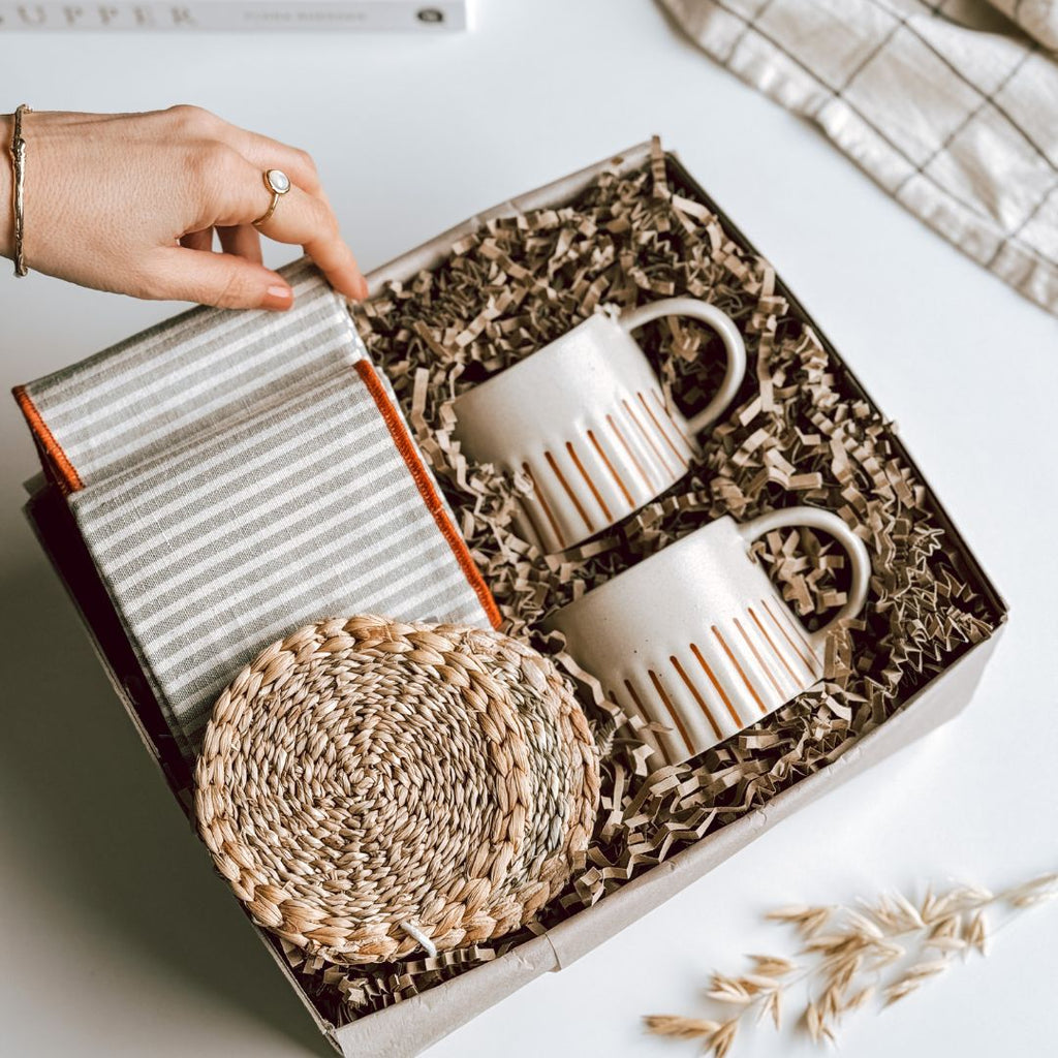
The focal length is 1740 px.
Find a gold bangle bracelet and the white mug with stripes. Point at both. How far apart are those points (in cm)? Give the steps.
Gold bangle bracelet: pixel (19, 187), depth ≈ 58.4 cm
White mug with stripes: pixel (704, 633), depth ≈ 60.6 cm
Offset in the image plane ≈ 27.7 cm
Depth offset = 60.6 - 58.4 = 2.2 cm
Straight-line distance = √(offset in the image plane² + depth offset²) = √(27.7² + 2.2²) = 27.8 cm
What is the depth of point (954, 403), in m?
0.730
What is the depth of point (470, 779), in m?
0.578
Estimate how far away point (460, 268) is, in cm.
66.8
